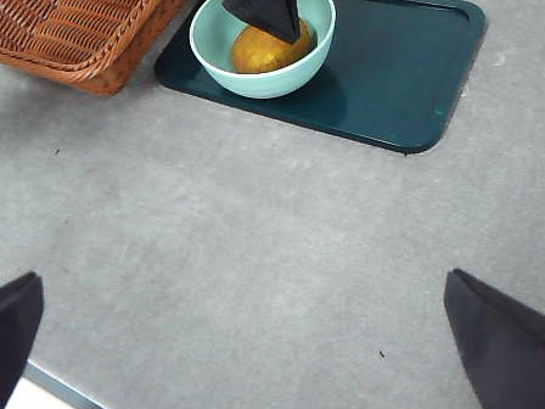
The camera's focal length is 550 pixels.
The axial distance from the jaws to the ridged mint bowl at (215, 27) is thirty-eight centimetres.
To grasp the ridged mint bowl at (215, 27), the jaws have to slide left.
